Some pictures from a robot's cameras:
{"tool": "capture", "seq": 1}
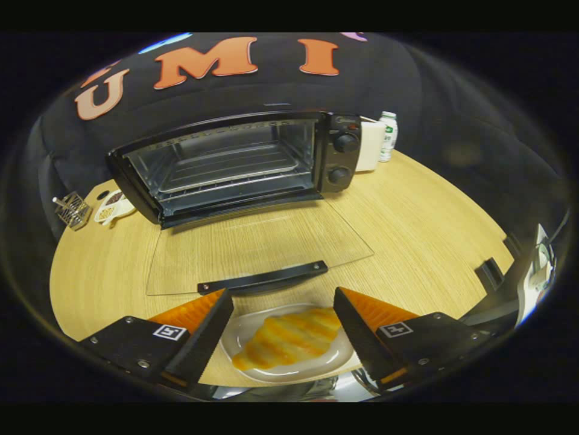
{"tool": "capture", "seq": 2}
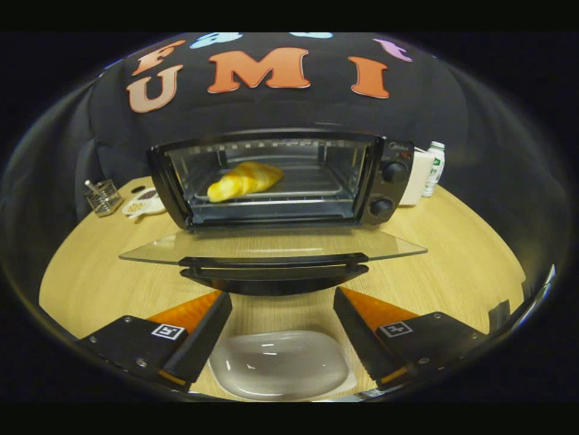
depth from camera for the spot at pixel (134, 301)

7.6 inches

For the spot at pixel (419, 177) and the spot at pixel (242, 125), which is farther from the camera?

The spot at pixel (242, 125)

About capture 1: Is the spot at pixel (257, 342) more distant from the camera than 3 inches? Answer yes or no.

Yes

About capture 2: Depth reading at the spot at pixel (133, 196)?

19.2 inches

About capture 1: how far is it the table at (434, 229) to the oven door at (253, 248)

13.4 inches

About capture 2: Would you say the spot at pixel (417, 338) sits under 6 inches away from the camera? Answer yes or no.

Yes

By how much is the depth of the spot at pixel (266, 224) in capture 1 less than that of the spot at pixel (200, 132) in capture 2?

11.7 inches

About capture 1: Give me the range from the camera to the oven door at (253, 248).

11.4 inches

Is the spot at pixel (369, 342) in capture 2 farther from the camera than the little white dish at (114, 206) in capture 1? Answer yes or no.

No

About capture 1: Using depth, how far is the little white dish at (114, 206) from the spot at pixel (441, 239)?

29.8 inches

